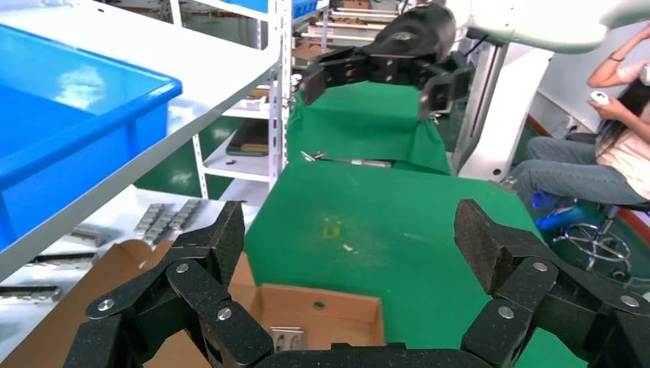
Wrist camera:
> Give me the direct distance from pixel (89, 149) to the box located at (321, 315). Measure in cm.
36.6 cm
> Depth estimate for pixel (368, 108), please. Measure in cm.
128.4 cm
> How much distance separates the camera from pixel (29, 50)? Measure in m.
0.360 m
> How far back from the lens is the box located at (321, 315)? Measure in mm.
492 mm
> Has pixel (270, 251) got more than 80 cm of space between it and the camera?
no
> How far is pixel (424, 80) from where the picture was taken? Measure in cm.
29.5 cm
